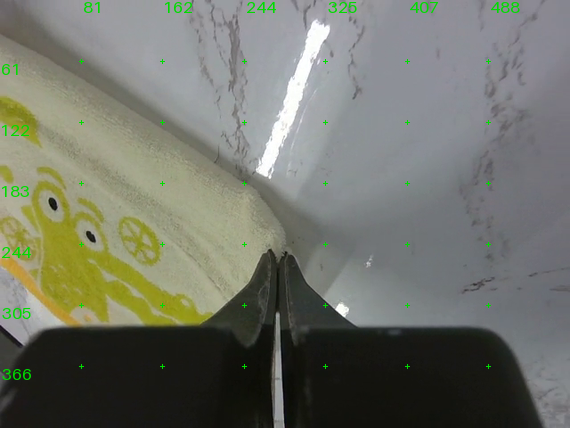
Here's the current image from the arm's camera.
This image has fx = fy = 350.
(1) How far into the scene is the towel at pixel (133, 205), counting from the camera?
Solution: 195 millimeters
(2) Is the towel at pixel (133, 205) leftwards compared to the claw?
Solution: yes
